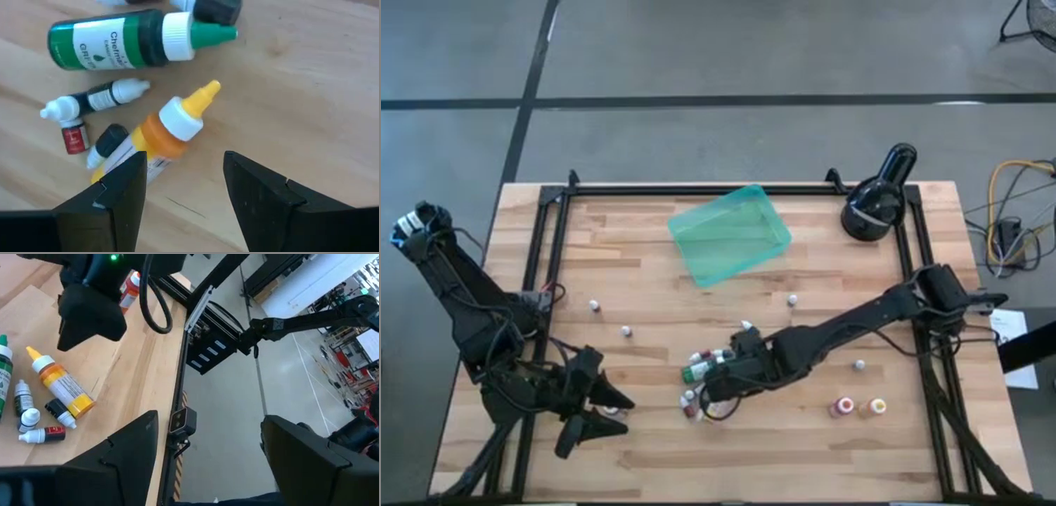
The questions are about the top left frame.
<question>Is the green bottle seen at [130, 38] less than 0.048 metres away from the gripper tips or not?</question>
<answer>no</answer>
